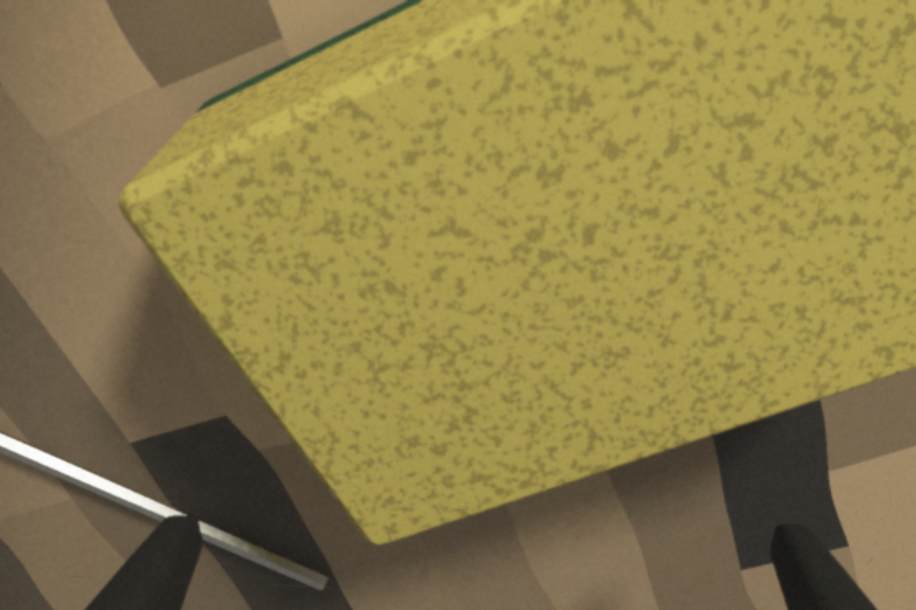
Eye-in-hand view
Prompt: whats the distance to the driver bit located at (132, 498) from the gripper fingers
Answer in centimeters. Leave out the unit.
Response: 8.3

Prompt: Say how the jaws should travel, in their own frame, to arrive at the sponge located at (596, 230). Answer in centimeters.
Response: 1.4 to the right / 5.9 up / 0.6 back

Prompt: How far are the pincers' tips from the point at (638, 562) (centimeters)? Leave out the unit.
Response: 6.3

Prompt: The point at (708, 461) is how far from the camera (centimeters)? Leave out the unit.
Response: 17.9

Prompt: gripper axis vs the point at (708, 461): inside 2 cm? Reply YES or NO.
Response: NO

